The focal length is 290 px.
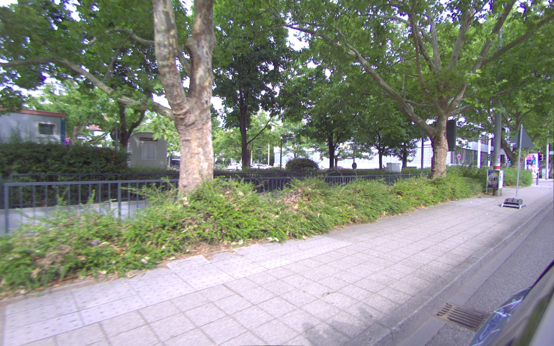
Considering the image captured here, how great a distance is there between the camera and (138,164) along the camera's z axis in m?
11.2

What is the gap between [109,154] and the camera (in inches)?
377

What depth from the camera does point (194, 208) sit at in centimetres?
440

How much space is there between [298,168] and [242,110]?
17.2 feet

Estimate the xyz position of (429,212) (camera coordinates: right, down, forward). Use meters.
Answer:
(4.60, 1.22, 8.42)

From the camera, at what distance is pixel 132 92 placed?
591 centimetres

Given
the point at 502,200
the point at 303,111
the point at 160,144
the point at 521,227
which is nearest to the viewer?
the point at 521,227

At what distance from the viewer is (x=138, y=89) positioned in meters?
4.89

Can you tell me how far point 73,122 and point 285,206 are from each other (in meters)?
26.4

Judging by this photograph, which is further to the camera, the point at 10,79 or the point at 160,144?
the point at 160,144

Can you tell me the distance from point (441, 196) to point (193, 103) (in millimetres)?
9580

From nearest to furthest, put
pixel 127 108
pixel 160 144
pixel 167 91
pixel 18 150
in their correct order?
pixel 167 91
pixel 127 108
pixel 18 150
pixel 160 144

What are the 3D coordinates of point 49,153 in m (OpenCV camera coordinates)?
(-6.86, -0.47, 8.78)

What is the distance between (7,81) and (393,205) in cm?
1266

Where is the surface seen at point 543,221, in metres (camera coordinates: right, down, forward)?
(7.71, 1.42, 8.19)

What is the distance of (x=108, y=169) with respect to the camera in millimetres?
9763

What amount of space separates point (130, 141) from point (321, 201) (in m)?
13.1

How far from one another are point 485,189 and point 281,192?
13753 mm

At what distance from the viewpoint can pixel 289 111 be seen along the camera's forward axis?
80.8 ft

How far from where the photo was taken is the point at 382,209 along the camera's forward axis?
7469 mm

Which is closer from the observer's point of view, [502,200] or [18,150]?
[18,150]

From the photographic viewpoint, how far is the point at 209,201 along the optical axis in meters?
4.63

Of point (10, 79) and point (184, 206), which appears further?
point (10, 79)
